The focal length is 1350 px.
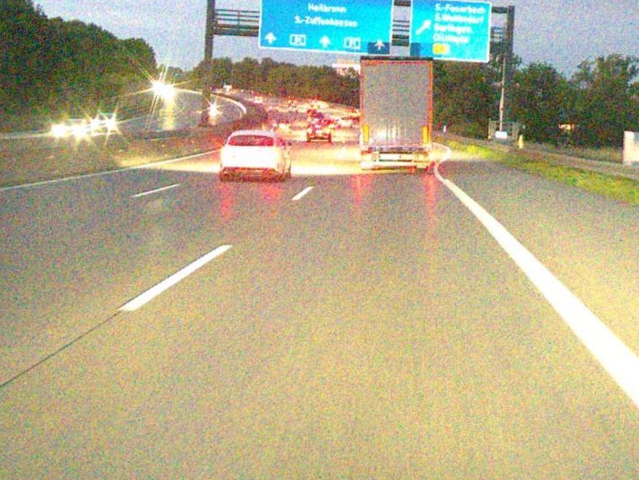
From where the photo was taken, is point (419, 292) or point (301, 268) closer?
point (419, 292)

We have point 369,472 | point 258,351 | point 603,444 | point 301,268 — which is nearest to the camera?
point 369,472

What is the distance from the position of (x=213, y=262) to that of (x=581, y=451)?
9.95 metres

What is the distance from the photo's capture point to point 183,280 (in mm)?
14218

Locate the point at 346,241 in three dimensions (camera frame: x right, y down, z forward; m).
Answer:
(0.38, 0.02, 19.14)

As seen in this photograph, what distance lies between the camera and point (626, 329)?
10646 mm

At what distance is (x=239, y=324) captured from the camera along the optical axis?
36.3 ft

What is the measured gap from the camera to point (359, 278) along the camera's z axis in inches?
568

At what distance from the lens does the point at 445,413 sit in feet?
24.7

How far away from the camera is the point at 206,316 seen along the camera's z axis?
1156 cm

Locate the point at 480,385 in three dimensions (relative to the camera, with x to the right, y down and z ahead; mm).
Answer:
(993, 859, 8356)

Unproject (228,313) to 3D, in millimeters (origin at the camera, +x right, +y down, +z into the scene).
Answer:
(-763, 587, 11717)

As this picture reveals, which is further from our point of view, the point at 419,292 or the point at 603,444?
the point at 419,292

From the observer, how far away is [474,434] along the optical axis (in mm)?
7016

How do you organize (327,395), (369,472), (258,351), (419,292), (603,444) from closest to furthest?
1. (369,472)
2. (603,444)
3. (327,395)
4. (258,351)
5. (419,292)

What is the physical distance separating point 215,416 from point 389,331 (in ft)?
10.5

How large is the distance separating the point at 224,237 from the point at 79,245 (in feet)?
8.06

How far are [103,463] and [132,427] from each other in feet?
2.40

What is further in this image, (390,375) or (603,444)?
(390,375)

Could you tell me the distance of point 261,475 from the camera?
614 centimetres

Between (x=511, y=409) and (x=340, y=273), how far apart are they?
7.42 m

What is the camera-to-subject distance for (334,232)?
20883mm

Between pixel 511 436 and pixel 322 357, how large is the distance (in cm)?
263
